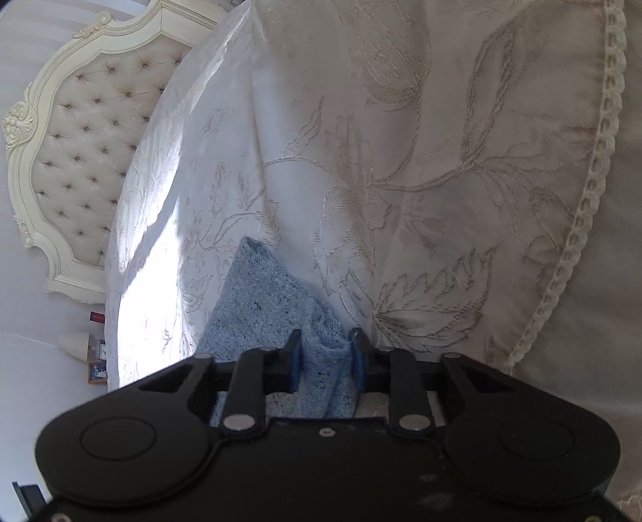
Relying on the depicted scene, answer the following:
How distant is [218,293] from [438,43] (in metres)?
0.25

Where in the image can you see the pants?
[261, 305]

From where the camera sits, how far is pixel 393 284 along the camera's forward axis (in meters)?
0.13

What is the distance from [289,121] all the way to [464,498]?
22.8 centimetres

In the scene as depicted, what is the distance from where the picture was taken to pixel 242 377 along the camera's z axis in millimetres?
76

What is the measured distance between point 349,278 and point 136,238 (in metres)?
1.09

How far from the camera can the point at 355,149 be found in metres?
0.15

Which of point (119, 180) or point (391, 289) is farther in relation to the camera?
point (119, 180)

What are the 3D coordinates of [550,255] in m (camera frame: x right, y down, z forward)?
(0.062, -0.003, 0.067)

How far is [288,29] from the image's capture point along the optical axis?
16.8 cm

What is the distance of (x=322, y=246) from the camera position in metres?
0.17

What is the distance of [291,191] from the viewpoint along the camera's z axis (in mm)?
202

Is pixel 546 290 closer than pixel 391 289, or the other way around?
pixel 546 290

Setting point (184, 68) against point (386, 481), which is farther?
point (184, 68)

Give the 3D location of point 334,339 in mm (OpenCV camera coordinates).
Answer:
(2, 34, 137)

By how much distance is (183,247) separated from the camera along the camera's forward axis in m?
0.36

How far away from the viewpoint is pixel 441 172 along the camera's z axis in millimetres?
107

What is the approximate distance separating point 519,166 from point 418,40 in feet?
0.22

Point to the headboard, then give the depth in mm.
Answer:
(80, 161), 1116 mm
